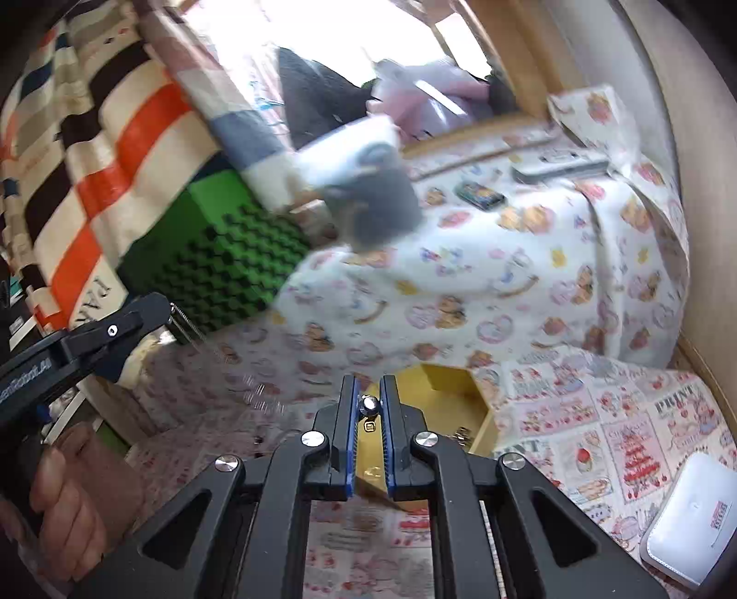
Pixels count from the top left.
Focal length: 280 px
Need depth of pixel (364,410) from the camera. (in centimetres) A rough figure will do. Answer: 11 cm
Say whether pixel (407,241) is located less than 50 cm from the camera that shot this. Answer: Yes
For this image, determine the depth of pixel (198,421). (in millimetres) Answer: 408 mm
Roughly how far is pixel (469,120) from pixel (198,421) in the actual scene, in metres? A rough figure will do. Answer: 0.65 m
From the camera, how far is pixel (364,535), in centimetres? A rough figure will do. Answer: 17 cm
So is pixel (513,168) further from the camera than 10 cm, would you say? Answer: Yes
